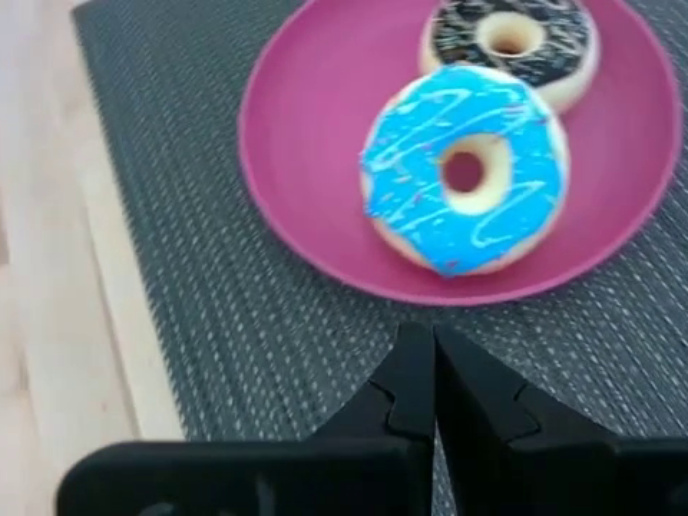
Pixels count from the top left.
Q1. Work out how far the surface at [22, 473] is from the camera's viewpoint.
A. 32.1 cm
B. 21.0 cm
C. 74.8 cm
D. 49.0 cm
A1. B.

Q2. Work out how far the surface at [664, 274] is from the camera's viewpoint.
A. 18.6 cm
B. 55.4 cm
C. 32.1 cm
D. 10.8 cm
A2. A.

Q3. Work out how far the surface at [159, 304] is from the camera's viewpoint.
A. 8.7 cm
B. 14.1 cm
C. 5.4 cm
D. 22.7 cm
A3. D.

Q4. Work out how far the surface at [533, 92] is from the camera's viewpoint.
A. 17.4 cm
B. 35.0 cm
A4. A.

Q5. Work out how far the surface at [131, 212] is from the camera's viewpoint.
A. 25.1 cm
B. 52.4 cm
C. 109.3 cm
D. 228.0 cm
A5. A.

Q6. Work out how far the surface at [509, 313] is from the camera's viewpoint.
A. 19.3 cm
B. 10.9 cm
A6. A.

